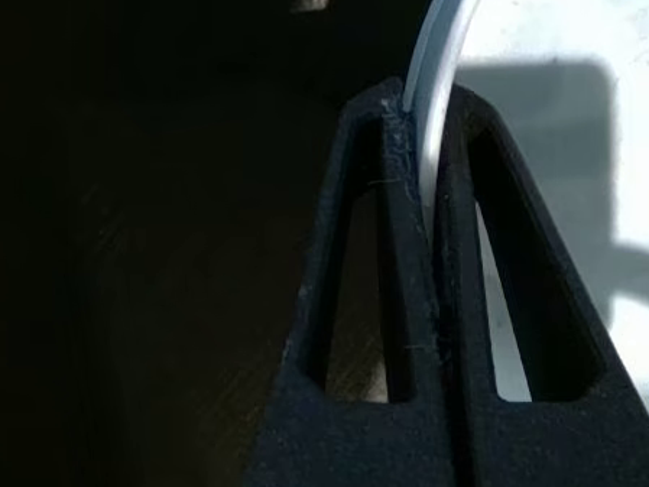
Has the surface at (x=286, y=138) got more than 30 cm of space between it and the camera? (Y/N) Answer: N
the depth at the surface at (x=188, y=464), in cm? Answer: 17.6 cm
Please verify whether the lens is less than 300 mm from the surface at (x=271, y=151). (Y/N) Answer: Y
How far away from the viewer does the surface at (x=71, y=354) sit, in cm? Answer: 16.7 cm
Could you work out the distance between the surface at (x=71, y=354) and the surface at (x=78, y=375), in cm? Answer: 0.4 cm
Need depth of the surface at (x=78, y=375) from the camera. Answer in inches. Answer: 6.6 in
